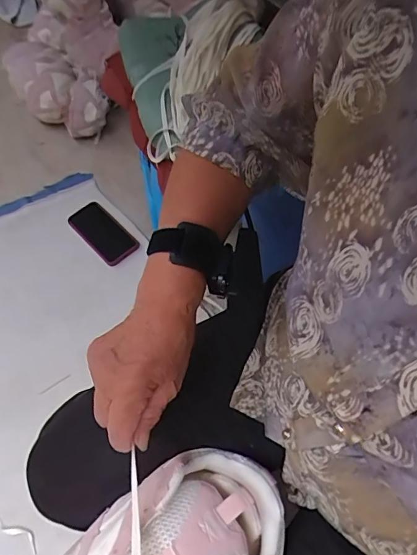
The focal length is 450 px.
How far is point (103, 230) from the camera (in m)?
0.988
